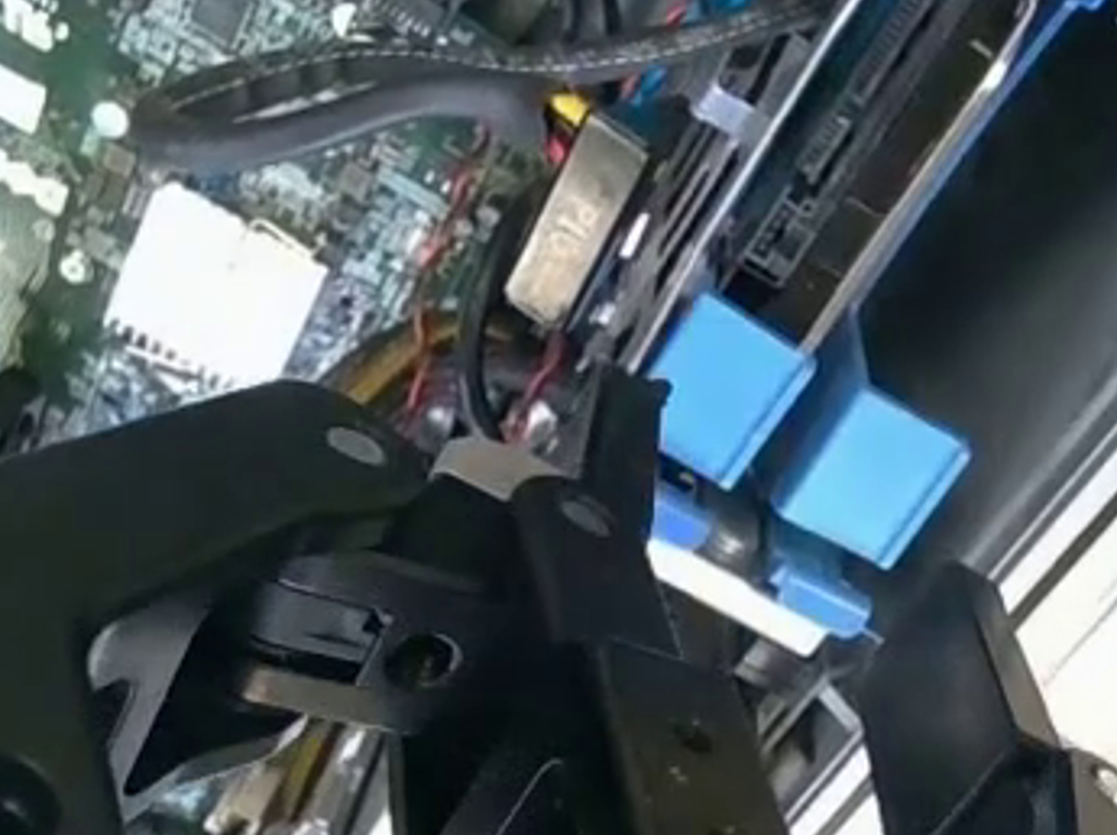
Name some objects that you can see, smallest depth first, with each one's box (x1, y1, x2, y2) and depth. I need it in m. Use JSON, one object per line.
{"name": "black cable", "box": [130, 71, 547, 178], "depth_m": 0.147}
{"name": "black cable", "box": [453, 197, 541, 440], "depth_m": 0.287}

